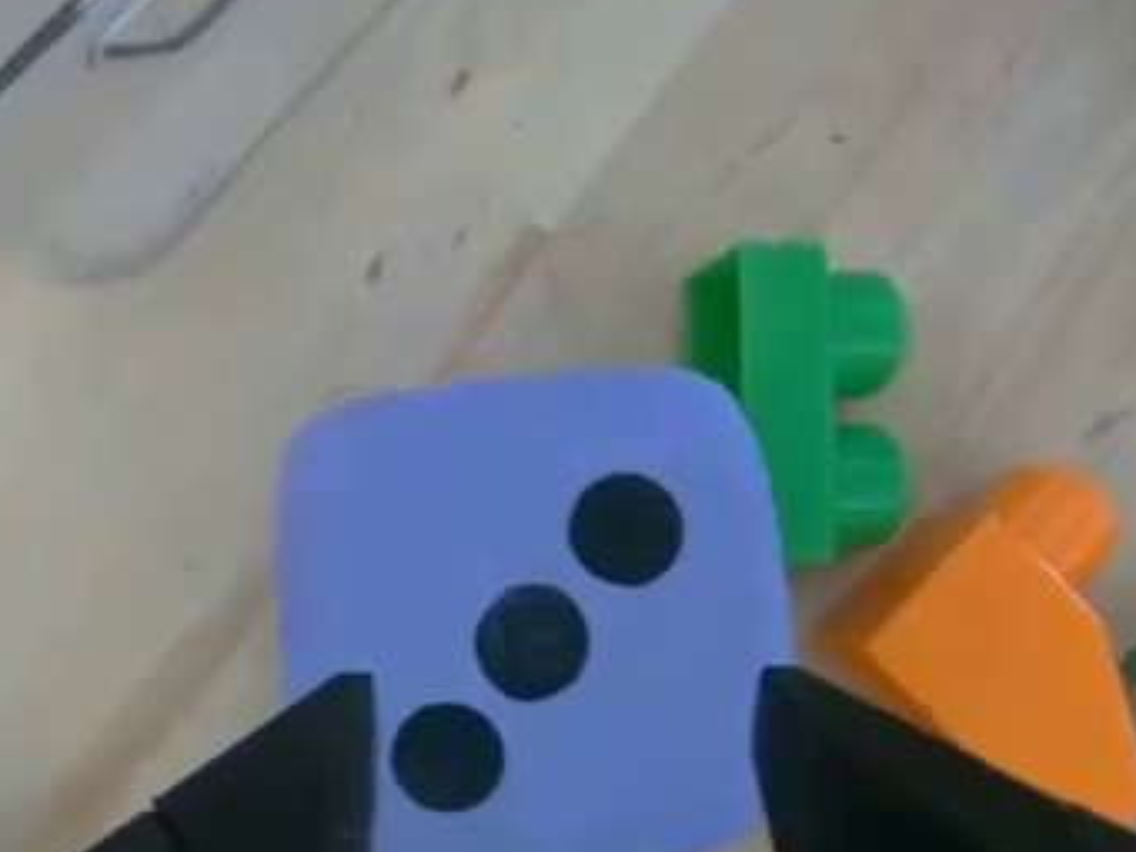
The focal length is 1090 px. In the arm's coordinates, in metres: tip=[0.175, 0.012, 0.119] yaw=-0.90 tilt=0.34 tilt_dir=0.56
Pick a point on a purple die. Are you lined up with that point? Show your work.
Purple die: pixel (529, 519)
Spot straight below the gripper: (517, 643)
Error right in the picture ≈ 0.001 m
Error up in the picture ≈ 0.018 m
Picture right, in the arm's axes = (cos(yaw), sin(yaw)) = (cos(-0.90), sin(-0.90)) = (0.622, -0.783)
Picture up, in the arm's axes = (-sin(yaw), cos(yaw)) = (0.783, 0.622)
Move = error right × picture right + error up × picture up = 0.001 × (0.622, -0.783) + 0.018 × (0.783, 0.622) = (0.015, 0.010) m
Goal = tip + move = (0.175, 0.012) + (0.015, 0.010) = (0.190, 0.022) m
Length of the move = √(0.015² + 0.010²) = 0.018 m
Lined up (within 0.02 m)? 0.018 < 0.02, so yes
